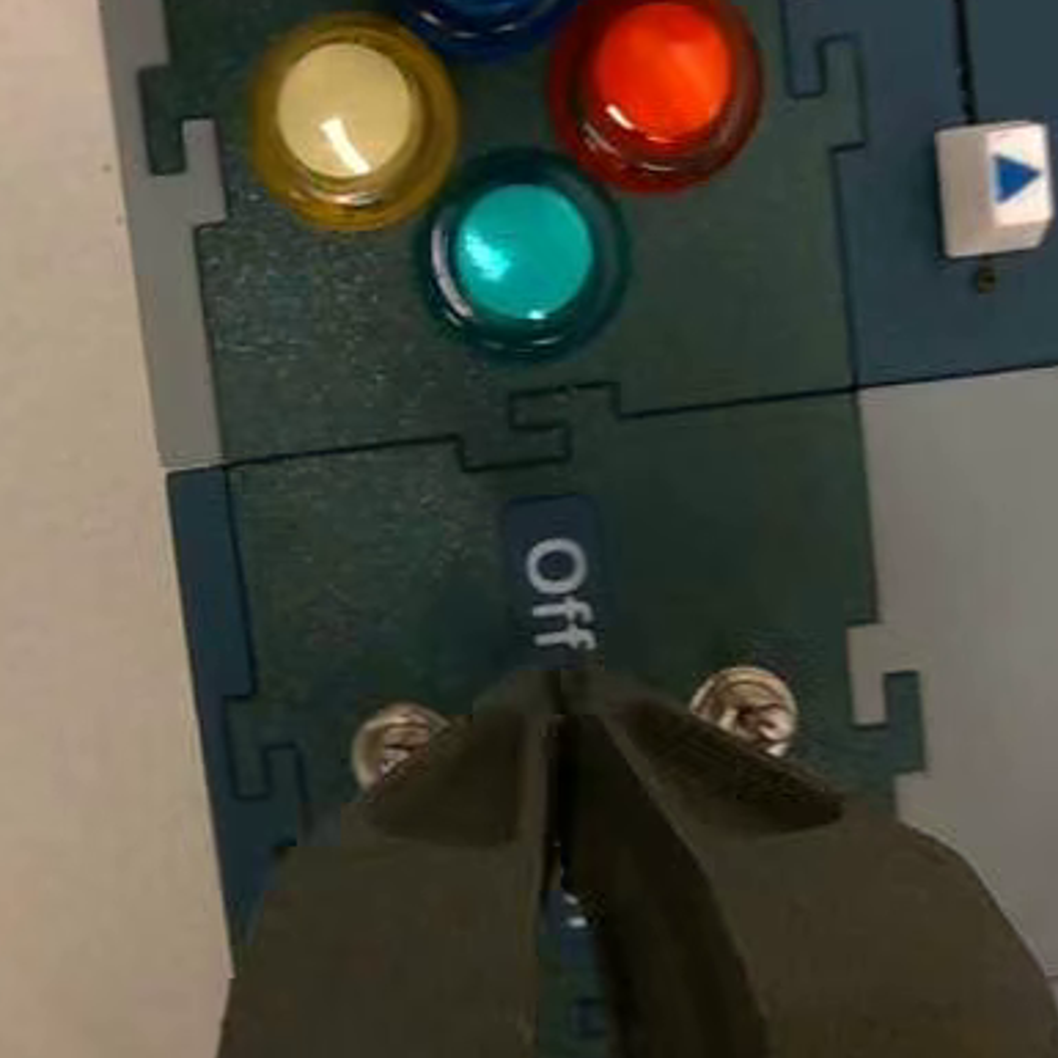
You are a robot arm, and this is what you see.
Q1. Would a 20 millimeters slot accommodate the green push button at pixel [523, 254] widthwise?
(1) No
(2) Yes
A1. (1)

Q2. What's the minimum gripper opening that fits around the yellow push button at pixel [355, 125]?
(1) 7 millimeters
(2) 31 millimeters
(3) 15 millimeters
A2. (2)

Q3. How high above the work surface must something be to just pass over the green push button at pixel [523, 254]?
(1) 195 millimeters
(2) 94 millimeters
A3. (2)

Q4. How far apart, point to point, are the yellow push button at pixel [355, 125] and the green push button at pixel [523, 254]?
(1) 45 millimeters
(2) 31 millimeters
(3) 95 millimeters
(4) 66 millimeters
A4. (2)

